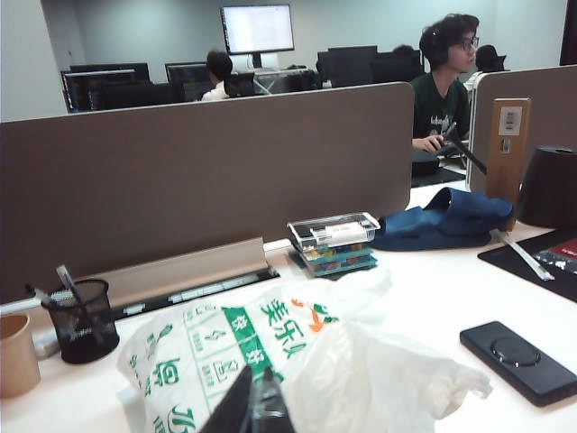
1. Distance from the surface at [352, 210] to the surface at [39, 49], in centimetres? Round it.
201 cm
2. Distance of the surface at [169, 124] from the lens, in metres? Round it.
0.76 m
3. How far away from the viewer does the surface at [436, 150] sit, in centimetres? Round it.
170 cm
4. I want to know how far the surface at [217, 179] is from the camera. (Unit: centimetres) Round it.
83 cm
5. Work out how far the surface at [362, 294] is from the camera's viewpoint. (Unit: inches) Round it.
22 in
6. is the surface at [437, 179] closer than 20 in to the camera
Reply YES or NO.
NO
